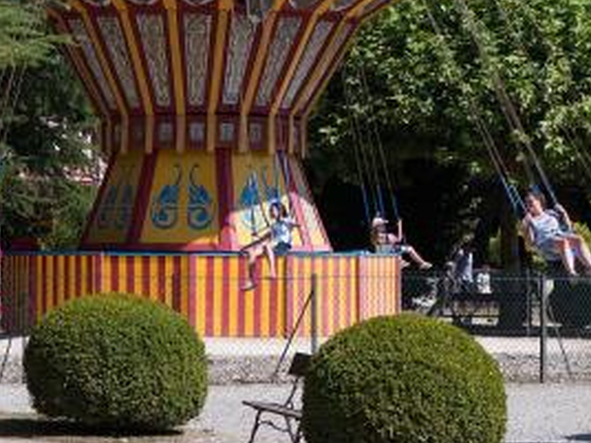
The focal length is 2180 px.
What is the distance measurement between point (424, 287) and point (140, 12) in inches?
298

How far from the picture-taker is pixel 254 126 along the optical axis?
32.8m

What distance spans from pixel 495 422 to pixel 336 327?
14.9 meters

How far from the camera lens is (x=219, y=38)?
31975 millimetres

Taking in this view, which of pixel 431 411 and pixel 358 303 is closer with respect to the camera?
pixel 431 411

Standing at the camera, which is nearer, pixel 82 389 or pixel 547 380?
pixel 82 389

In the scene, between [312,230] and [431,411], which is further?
[312,230]

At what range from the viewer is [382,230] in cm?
3578

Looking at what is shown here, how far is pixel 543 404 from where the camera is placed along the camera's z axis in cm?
2519

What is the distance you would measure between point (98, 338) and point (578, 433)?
16.2ft

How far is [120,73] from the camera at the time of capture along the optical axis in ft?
107

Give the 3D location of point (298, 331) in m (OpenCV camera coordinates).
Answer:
(0.05, 1.58, 31.27)

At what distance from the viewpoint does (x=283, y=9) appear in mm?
32046

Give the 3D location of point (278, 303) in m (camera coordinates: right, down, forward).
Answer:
(-0.24, 1.17, 31.38)

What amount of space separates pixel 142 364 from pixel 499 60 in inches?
867

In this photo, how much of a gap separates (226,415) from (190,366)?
269cm

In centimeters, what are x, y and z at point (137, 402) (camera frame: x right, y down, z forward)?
(-148, 170, 2055)

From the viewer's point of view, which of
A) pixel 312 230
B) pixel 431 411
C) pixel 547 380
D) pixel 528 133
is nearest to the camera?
pixel 431 411

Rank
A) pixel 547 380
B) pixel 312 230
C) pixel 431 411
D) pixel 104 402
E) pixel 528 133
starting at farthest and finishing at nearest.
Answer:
1. pixel 528 133
2. pixel 312 230
3. pixel 547 380
4. pixel 104 402
5. pixel 431 411

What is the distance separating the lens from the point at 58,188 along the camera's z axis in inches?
1732

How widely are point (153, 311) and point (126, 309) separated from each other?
27 cm

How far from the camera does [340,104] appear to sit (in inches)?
1729

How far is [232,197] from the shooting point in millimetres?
32398
